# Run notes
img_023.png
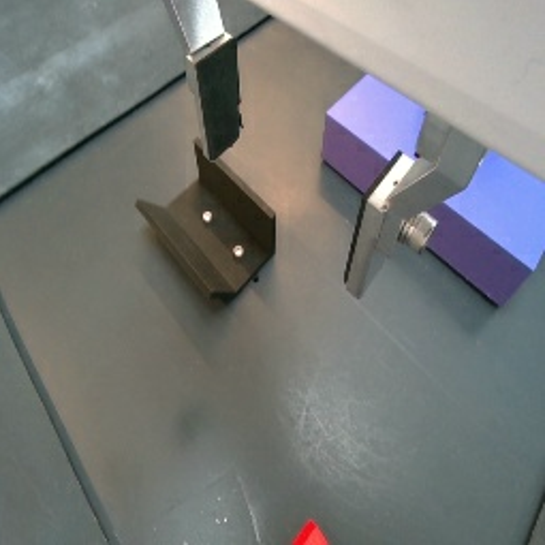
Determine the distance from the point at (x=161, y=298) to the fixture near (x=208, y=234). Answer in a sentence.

I get 7.1 cm.

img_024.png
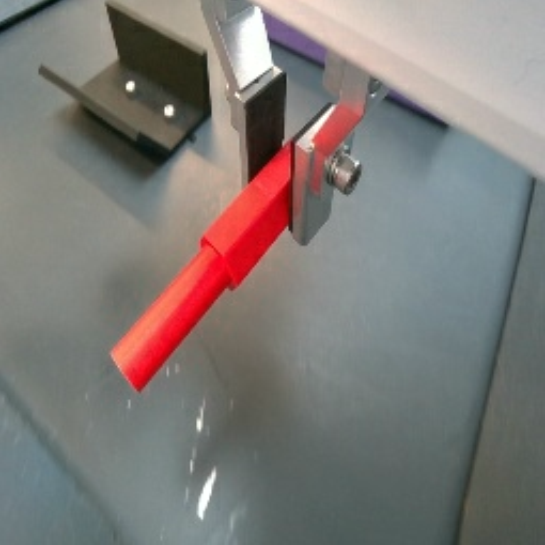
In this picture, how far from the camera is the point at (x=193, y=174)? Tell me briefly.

Roughly 28.3 cm from the viewpoint.

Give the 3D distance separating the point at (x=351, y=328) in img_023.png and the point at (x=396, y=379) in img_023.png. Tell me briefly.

~5.3 cm

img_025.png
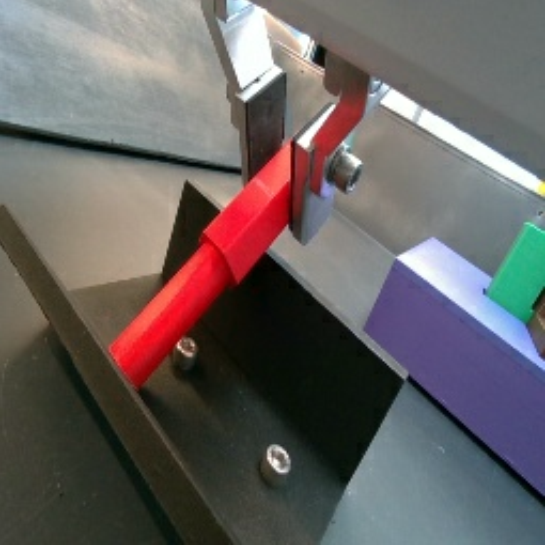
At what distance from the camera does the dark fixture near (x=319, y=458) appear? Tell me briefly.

13.6 cm or so.

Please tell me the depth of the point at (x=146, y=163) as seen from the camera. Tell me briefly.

Approximately 31.2 cm.

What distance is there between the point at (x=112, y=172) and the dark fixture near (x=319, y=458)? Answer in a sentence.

I'd say 22.7 cm.

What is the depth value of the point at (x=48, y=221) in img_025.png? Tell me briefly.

17.8 cm.

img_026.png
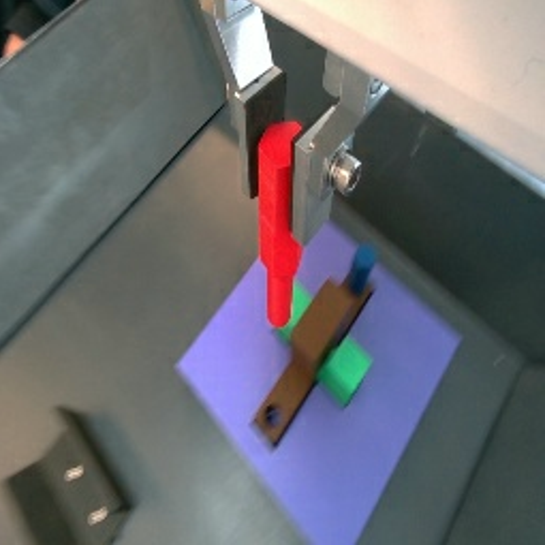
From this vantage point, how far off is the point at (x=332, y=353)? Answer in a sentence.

The camera is 34.8 cm from the point at (x=332, y=353).

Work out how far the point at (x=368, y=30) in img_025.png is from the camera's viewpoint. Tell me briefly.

6.7 cm or so.

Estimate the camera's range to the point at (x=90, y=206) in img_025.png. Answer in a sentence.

Its depth is about 21.0 cm.

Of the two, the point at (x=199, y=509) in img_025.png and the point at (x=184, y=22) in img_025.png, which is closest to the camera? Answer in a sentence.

Pretty sure it's the point at (x=199, y=509) in img_025.png.

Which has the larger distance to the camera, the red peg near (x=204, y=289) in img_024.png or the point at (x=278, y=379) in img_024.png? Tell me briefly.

The point at (x=278, y=379) in img_024.png.

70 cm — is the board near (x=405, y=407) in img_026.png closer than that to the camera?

yes

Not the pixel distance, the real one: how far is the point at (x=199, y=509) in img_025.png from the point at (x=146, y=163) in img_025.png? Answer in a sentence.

The distance is about 29.1 cm.

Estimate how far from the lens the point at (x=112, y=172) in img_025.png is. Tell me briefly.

26.3 cm.

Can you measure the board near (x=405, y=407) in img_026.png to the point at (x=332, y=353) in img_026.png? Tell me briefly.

About 9.2 cm.

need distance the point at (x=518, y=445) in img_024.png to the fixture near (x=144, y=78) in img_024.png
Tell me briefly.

Approximately 36.9 cm.

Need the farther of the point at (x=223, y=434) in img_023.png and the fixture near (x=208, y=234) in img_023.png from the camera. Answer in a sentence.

The fixture near (x=208, y=234) in img_023.png is deeper.

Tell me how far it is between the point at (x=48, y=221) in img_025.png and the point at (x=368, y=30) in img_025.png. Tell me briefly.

Approximately 18.1 cm.

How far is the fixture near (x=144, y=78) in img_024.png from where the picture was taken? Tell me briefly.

33.0 cm, roughly.

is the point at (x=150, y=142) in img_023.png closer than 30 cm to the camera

no

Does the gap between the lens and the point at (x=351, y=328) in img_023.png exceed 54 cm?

no

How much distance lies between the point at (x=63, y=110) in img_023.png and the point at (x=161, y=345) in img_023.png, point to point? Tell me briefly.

Around 27.5 cm, point to point.

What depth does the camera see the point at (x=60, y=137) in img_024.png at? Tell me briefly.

29.6 cm, roughly.

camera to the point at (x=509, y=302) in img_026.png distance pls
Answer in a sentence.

The camera is 39.6 cm from the point at (x=509, y=302) in img_026.png.

